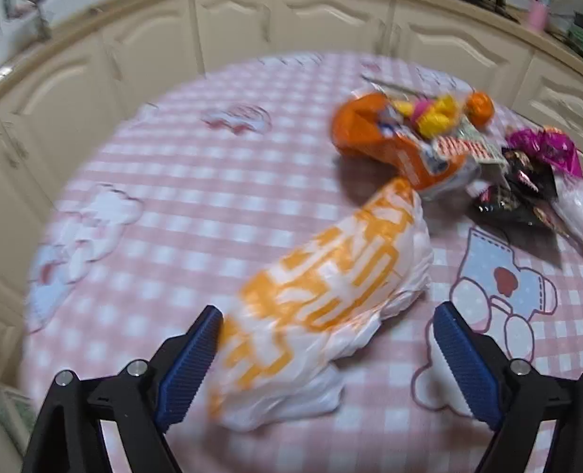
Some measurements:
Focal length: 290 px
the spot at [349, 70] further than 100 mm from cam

yep

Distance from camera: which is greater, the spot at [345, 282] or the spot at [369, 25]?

the spot at [369, 25]

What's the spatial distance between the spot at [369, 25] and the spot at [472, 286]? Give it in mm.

roughly 823 mm

